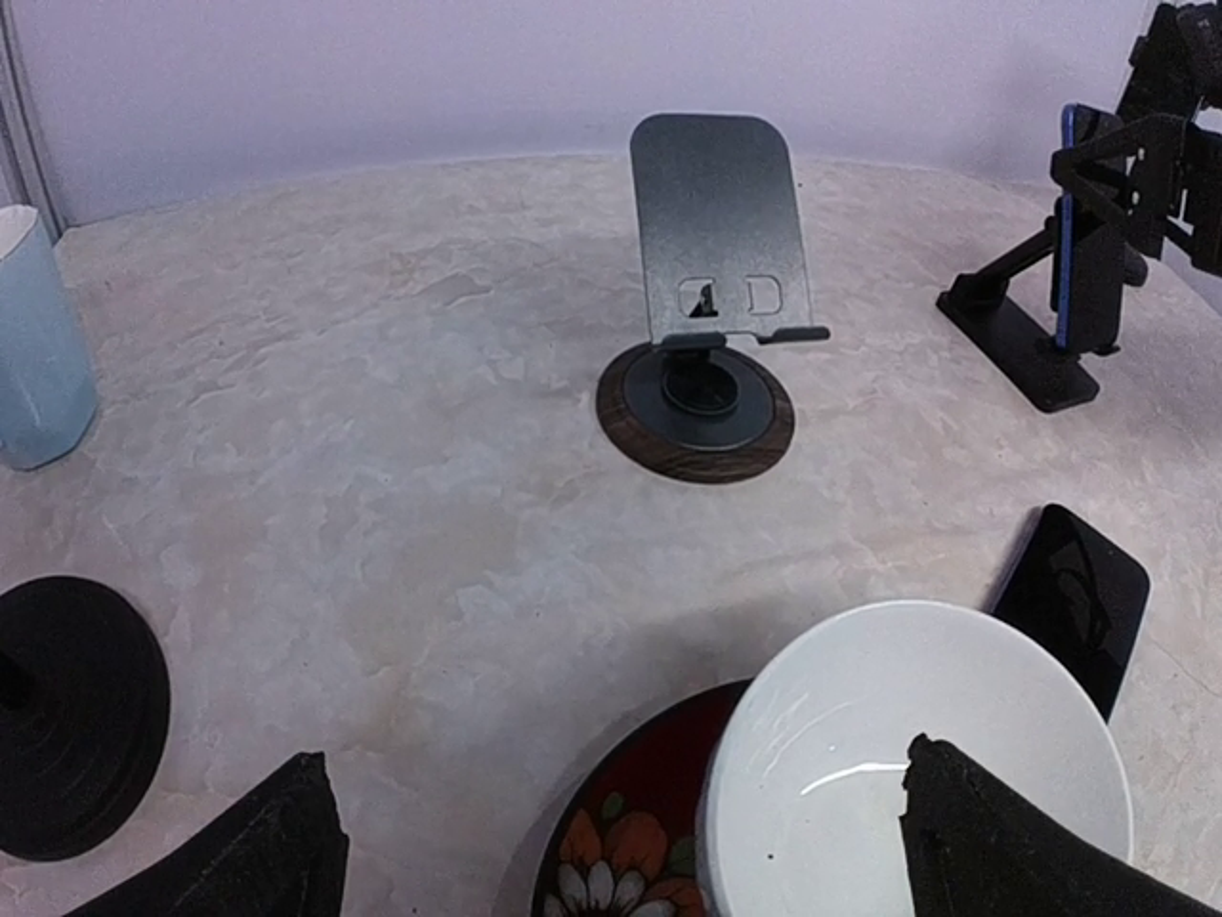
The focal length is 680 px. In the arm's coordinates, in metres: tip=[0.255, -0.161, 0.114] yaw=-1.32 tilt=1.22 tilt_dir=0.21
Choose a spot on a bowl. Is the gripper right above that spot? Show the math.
Bowl: pixel (804, 803)
Where the gripper would land: (585, 880)
Error right in the image ≈ 0.059 m
Error up in the image ≈ 0.017 m
Image right, in the arm's axes = (cos(yaw), sin(yaw)) = (cos(-1.32), sin(-1.32)) = (0.248, -0.969)
Image up, in the arm's axes = (-sin(yaw), cos(yaw)) = (0.969, 0.248)
Move = error right × image right + error up × image up = 0.059 × (0.248, -0.969) + 0.017 × (0.969, 0.248) = (0.031, -0.053) m
New position = tip + move = (0.255, -0.161) + (0.031, -0.053) = (0.286, -0.214) m
Length of the move = √(0.031² + (-0.053)²) = 0.061 m
Lined up (within 0.02 m)? 0.061 ≥ 0.02, so no
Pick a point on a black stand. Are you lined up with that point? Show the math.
Black stand: pixel (83, 667)
Where the gripper would land: (585, 880)
Error right in the image ≈ -0.183 m
Error up in the image ≈ 0.045 m
Image right, in the arm's axes = (cos(yaw), sin(yaw)) = (cos(-1.32), sin(-1.32)) = (0.248, -0.969)
Image up, in the arm's axes = (-sin(yaw), cos(yaw)) = (0.969, 0.248)
Move = error right × image right + error up × image up = -0.183 × (0.248, -0.969) + 0.045 × (0.969, 0.248) = (-0.002, 0.188) m
New position = tip + move = (0.255, -0.161) + (-0.002, 0.188) = (0.253, 0.027) m
Length of the move = √((-0.002)² + 0.188²) = 0.188 m
Lined up (within 0.02 m)? 0.188 ≥ 0.02, so no
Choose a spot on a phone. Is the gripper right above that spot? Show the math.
Phone: pixel (1075, 593)
Where the gripper would land: (585, 880)
Error right in the image ≈ 0.215 m
Error up in the image ≈ 0.098 m
Image right, in the arm's axes = (cos(yaw), sin(yaw)) = (cos(-1.32), sin(-1.32)) = (0.248, -0.969)
Image up, in the arm's axes = (-sin(yaw), cos(yaw)) = (0.969, 0.248)
Move = error right × image right + error up × image up = 0.215 × (0.248, -0.969) + 0.098 × (0.969, 0.248) = (0.148, -0.184) m
New position = tip + move = (0.255, -0.161) + (0.148, -0.184) = (0.403, -0.345) m
Length of the move = √(0.148² + (-0.184)²) = 0.236 m
Lined up (within 0.02 m)? 0.236 ≥ 0.02, so no
